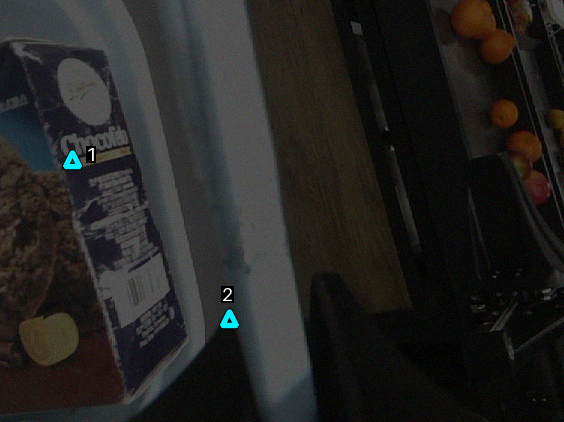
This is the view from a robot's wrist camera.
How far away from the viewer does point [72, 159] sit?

roughly 16.9 cm

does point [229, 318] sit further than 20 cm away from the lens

nope

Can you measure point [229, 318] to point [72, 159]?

roughly 10.4 cm

